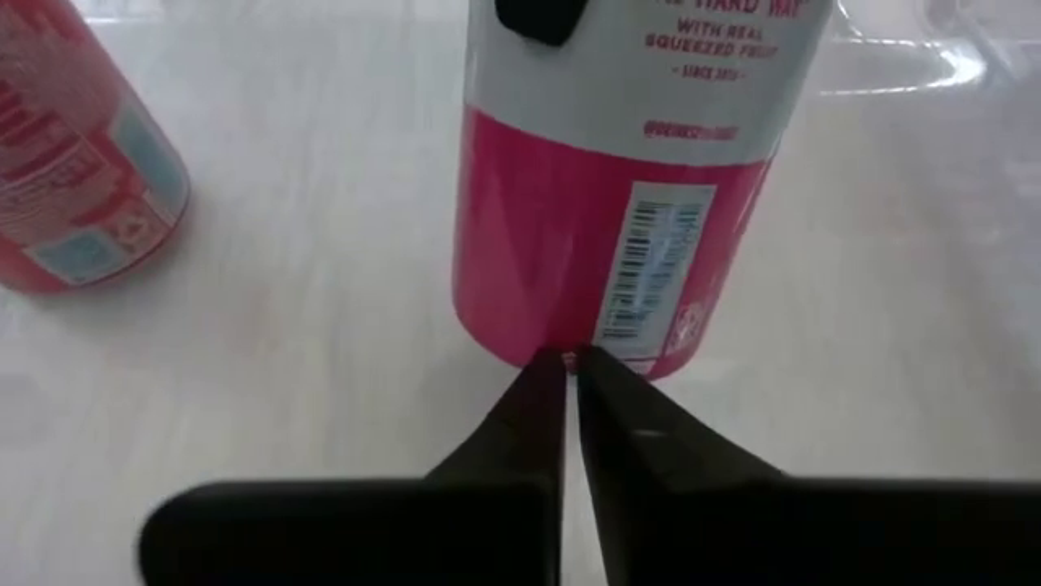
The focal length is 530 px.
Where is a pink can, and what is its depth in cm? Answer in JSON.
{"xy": [627, 179], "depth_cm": 9.2}
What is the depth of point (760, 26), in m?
0.08
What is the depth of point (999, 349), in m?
0.20
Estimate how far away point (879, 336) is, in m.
0.19
